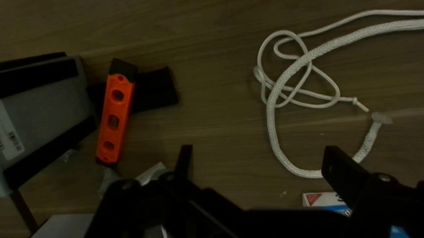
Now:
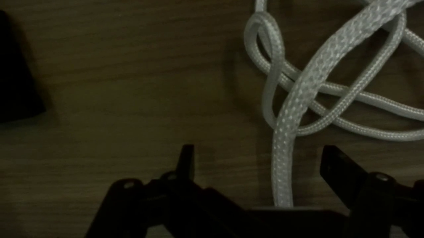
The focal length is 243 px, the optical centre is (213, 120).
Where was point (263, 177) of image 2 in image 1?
[264, 125]
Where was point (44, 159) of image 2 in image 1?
[176, 120]
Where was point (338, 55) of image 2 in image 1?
[286, 78]
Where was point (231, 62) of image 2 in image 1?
[249, 80]
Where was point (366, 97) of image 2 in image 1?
[302, 91]
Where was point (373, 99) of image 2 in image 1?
[304, 91]
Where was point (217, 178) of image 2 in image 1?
[245, 126]
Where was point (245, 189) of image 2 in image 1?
[257, 130]
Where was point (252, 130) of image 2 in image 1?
[258, 105]
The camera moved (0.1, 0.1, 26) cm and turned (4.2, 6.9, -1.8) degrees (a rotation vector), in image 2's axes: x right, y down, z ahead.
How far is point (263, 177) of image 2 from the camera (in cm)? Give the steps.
In image 1: (264, 125)
Lens distortion: small
Corrected for the turn = (264, 125) rotated by (-4.2, -6.9, 1.8) degrees = (234, 144)
Parallax in y = 144 − 177 = -33 px
Pixels from centre = 144 − 120 = 24 px
Depth = (focal length × move down − pixels from centre × move ahead) / parallax = (243 × 0.1 − 24 × 26) / (-33) = (24.3 − 624) / (-33) = -599.7 / (-33) = 18.2 cm
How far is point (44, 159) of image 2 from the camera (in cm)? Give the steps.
In image 1: (176, 120)
Lens distortion: small
Corrected for the turn = (176, 120) rotated by (-4.2, -6.9, 1.8) degrees = (145, 136)
Parallax in x = 145 − 44 = 101 px
Pixels from centre = 145 − 213 = -68 px
Depth = (focal length × move right − pixels from centre × move ahead) / parallax = (243 × 0.1 − (-68) × 26) / 101 = (24.3 − (-1768)) / 101 = 1792.3 / 101 = 17.7 cm
